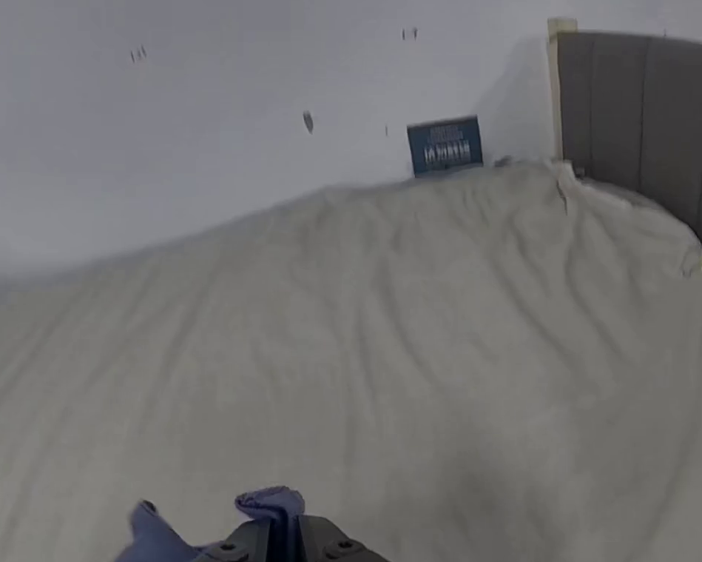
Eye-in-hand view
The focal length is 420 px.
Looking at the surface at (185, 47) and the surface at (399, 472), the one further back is the surface at (185, 47).
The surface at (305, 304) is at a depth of 0.58 meters.
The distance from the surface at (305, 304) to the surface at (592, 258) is 0.41 meters.
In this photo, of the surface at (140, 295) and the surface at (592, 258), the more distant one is the surface at (140, 295).
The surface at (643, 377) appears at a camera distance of 0.35 meters.
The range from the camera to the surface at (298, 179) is 1.02 meters.
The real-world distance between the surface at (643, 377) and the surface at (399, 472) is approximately 0.26 meters.
